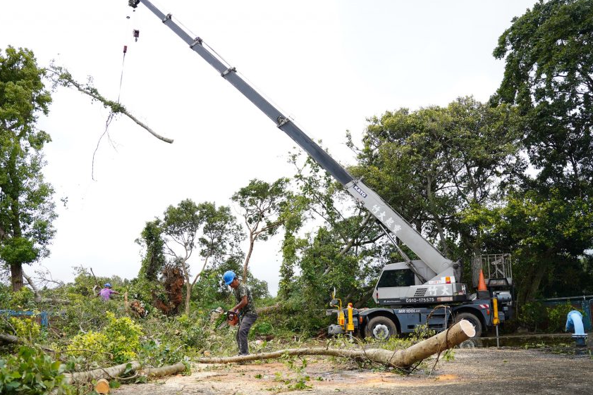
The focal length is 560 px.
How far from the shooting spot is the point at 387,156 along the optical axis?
22.2 meters

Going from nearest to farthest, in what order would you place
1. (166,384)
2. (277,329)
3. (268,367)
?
(166,384), (268,367), (277,329)

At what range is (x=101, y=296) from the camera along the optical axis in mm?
12584

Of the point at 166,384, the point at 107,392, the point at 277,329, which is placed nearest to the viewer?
the point at 107,392

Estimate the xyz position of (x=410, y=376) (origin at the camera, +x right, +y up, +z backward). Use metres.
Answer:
(1.57, -2.48, -7.73)

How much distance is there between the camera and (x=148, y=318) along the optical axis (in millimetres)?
12270

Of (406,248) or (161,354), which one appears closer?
(161,354)

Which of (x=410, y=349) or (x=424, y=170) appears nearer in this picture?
(x=410, y=349)

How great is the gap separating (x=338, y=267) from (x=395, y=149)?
17.3 feet

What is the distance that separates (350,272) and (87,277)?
10.6m

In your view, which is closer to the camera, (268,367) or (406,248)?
(268,367)

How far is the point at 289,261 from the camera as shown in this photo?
2114 cm

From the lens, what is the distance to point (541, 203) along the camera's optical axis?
772 inches

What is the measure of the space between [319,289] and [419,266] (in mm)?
5007

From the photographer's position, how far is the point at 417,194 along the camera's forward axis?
22.7 metres

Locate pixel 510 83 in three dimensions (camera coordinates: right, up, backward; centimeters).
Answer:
(860, 458, -2283)

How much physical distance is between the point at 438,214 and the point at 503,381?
1616cm

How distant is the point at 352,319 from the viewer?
15850 mm

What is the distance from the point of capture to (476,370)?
8.40 meters

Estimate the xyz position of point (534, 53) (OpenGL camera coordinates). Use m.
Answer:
(8.82, 5.34, -21.16)

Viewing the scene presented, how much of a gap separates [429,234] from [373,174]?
3.83 metres

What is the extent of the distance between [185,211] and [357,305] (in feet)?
38.4

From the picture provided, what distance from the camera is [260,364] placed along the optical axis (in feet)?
32.0
